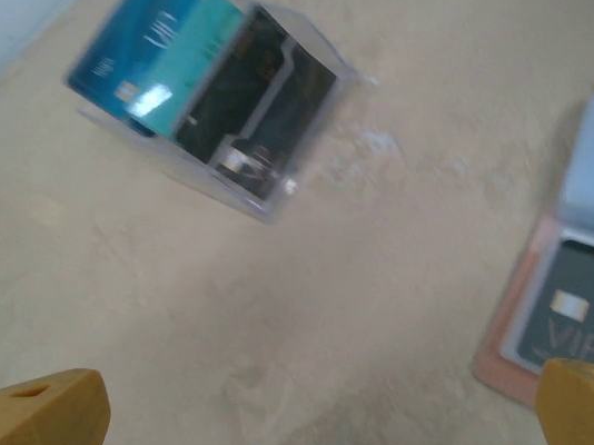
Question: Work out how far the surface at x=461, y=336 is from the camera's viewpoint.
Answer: About 18.2 cm from the camera.

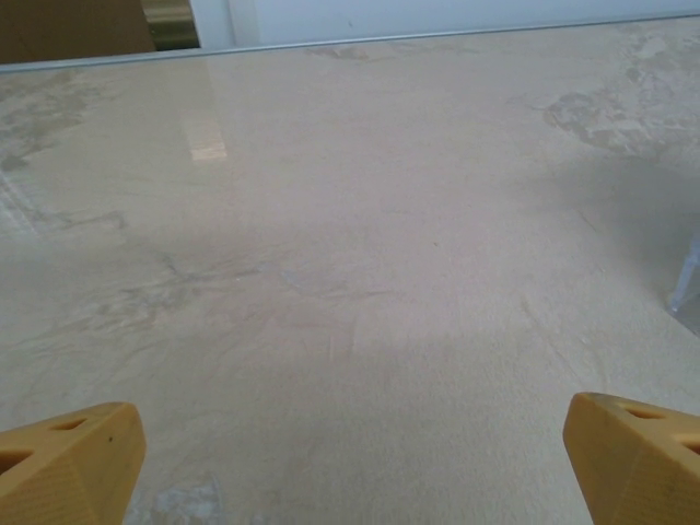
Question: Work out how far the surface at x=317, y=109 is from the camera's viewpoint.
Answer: About 31.1 cm from the camera.

